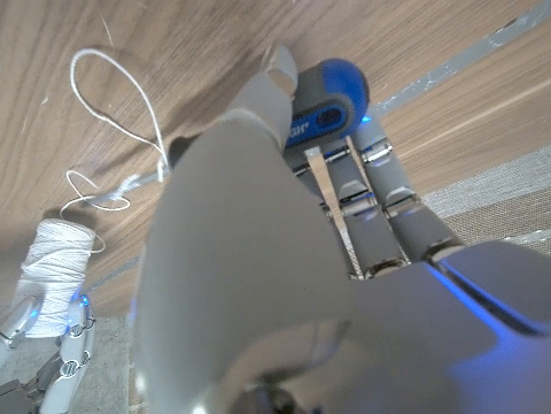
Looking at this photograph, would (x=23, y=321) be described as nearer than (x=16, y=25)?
No

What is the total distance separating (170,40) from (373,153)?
123mm

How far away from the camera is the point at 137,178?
23.6cm

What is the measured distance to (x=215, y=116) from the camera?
19.5cm

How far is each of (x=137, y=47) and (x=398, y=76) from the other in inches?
7.24

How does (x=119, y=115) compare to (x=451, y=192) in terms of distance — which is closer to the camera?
(x=119, y=115)

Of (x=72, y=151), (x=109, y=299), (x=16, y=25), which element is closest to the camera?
(x=16, y=25)

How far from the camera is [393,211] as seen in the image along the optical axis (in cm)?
10.4

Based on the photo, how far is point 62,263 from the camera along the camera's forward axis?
0.237m

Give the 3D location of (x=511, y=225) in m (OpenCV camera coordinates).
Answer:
(0.317, 0.025, 0.360)

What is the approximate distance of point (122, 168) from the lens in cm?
22.0

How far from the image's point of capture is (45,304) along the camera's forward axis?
22.5 cm

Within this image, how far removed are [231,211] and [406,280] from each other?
44 mm

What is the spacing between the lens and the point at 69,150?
19.0 centimetres

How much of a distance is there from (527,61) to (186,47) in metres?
0.265

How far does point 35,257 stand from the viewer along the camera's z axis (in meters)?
0.230

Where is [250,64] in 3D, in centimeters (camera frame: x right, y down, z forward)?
(-1.6, -8.4, 16.8)

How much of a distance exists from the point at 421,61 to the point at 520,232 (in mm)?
294

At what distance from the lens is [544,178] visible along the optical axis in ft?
1.141

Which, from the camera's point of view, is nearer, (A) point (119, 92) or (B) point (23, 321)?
(A) point (119, 92)

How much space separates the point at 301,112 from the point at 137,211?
246mm

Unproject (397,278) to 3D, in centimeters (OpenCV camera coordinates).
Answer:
(2.9, 1.6, 6.2)

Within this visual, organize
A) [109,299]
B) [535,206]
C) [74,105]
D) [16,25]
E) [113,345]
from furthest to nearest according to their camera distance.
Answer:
[113,345]
[109,299]
[535,206]
[74,105]
[16,25]
